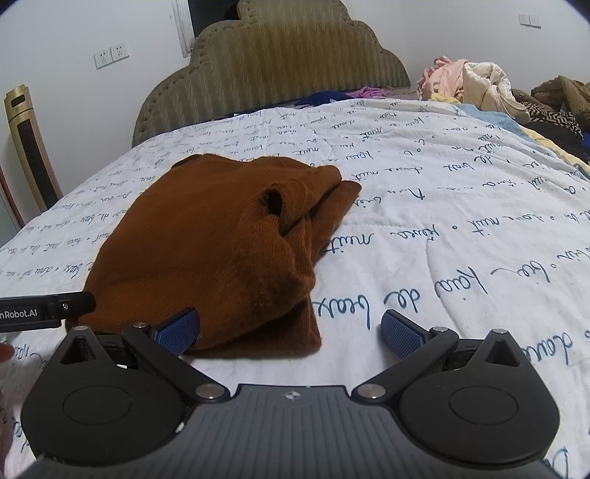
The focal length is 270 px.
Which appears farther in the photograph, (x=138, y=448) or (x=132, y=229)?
(x=132, y=229)

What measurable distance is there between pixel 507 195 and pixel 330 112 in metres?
0.52

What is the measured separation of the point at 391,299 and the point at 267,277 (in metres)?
0.08

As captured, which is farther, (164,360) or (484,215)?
(484,215)

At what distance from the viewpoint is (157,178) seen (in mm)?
450

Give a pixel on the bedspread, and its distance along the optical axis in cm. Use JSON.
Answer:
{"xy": [443, 221], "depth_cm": 21.3}

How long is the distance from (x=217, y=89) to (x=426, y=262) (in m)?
1.38

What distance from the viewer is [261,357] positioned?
0.14 meters

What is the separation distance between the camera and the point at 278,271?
0.402 feet

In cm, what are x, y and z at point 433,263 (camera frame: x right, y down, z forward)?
(10.0, 1.1, 17.6)

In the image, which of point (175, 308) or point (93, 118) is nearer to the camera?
point (175, 308)

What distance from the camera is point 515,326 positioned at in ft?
0.39

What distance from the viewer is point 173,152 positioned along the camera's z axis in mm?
563

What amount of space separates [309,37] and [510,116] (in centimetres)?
126.2

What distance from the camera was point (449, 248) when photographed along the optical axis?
18.5 cm

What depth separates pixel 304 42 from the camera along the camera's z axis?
1.29 meters

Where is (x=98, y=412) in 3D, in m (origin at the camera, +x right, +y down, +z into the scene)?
(-0.042, 0.036, 0.040)

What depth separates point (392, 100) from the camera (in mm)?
632
